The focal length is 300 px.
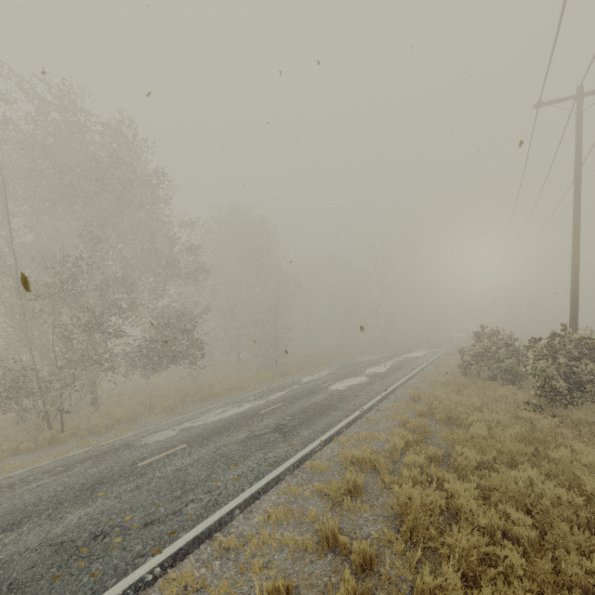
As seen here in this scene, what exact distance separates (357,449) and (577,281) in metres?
11.0

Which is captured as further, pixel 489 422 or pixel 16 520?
pixel 489 422

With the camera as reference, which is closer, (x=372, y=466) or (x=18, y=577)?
(x=18, y=577)

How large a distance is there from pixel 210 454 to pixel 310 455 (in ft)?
9.27

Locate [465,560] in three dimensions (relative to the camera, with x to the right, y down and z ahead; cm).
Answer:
(242, 379, 430)

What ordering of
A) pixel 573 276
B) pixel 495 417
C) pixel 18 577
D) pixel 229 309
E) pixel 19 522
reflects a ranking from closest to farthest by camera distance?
pixel 18 577 < pixel 19 522 < pixel 495 417 < pixel 573 276 < pixel 229 309

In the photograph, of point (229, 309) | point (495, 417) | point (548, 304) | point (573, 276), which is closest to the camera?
point (495, 417)

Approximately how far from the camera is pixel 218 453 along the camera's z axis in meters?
8.47

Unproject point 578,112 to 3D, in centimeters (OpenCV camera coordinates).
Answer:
(1123, -740, 1188)

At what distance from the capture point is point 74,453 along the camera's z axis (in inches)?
388

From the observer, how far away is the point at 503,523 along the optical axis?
4902 mm

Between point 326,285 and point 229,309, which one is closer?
point 229,309

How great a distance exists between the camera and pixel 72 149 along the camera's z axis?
15102 millimetres

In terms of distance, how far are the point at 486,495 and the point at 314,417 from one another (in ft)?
19.5

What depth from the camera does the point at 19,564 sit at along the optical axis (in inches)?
186

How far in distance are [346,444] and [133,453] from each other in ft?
21.2

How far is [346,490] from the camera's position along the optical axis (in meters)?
6.16

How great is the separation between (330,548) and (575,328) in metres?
12.7

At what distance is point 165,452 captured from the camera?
8852 mm

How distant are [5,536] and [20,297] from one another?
9.49 meters

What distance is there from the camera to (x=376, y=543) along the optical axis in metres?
4.83

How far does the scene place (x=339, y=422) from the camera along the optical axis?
1048cm
